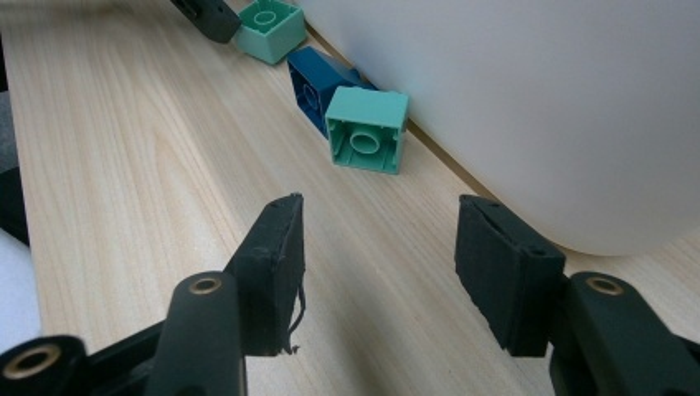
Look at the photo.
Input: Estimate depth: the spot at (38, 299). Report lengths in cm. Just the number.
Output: 14.5
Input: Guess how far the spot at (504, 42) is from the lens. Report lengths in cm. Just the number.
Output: 10.0
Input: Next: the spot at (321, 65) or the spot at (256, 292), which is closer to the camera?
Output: spot at (256, 292)
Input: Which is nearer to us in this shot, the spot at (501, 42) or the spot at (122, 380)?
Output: spot at (122, 380)
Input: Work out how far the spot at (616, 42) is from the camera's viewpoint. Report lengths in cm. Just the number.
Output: 7.7
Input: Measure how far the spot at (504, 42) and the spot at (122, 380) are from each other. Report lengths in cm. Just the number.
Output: 11.8
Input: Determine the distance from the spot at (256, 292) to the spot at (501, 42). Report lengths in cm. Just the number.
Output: 9.3
